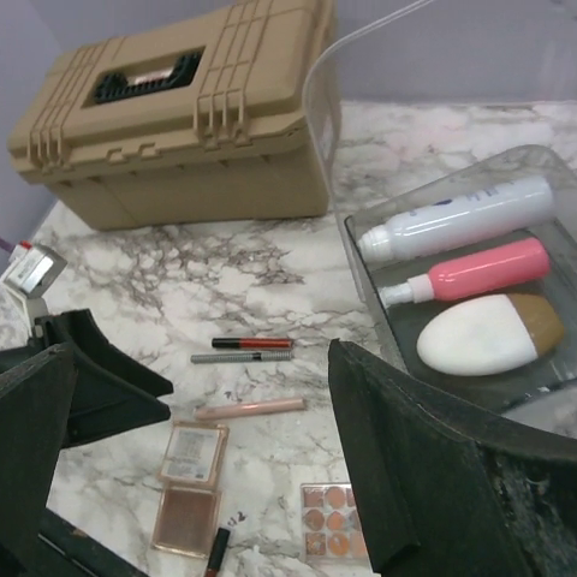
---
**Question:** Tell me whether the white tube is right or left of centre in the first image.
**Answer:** Right

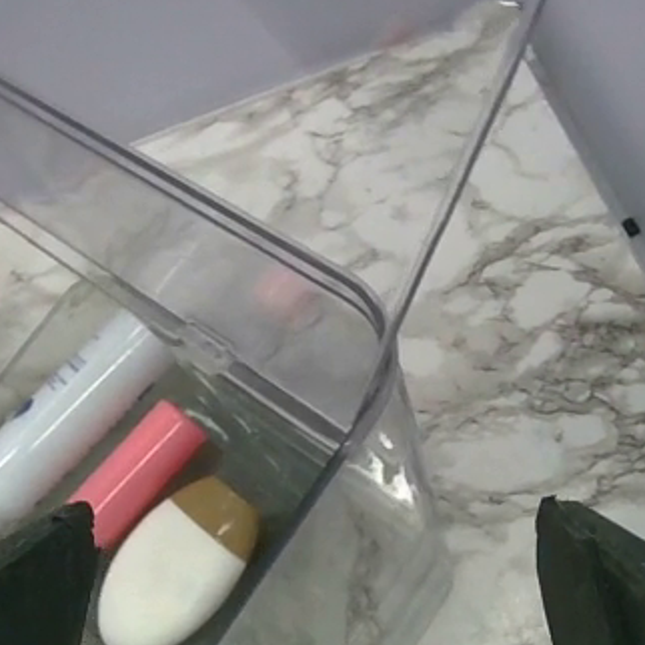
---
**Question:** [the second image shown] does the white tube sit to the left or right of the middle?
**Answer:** Left

